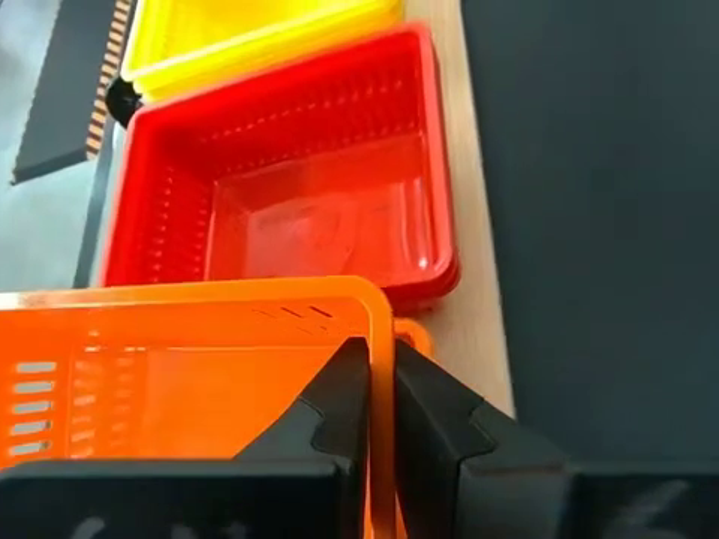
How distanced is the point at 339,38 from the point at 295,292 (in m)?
0.17

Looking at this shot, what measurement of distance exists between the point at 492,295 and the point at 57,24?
2855 mm

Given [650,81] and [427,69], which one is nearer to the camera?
[427,69]

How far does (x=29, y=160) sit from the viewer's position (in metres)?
1.98

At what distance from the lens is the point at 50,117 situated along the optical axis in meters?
2.04

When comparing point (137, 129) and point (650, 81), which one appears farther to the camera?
point (650, 81)

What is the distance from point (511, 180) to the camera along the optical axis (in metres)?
0.28

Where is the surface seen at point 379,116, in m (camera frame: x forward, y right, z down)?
(0.240, 0.009, -0.076)

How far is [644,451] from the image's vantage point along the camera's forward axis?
0.22 metres

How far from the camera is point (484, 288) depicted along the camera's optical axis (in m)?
0.23

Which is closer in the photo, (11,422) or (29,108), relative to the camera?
(11,422)

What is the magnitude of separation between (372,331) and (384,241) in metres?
0.15

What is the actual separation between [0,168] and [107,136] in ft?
2.04

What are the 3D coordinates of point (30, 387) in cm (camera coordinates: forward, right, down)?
(16.9, -12.0, 4.3)

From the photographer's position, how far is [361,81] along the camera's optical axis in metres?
0.22

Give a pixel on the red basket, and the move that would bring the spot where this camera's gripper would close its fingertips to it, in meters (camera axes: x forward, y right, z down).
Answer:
(295, 178), offset (0.157, -0.039, -0.070)

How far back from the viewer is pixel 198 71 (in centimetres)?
24.4

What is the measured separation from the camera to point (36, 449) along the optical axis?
17.0 centimetres
